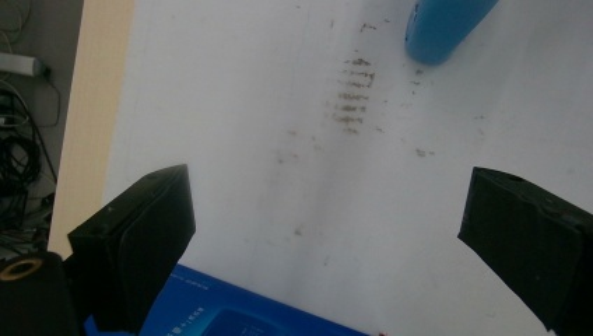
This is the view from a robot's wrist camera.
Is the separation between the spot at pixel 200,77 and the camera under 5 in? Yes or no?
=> No.
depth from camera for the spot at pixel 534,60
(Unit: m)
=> Approximately 0.260 m.
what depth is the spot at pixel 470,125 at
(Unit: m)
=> Roughly 0.274 m.
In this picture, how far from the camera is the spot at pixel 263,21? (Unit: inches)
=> 12.2 in or so.
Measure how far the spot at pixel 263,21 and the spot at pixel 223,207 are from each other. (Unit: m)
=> It comes to 0.200 m.
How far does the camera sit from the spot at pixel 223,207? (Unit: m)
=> Around 0.333 m.
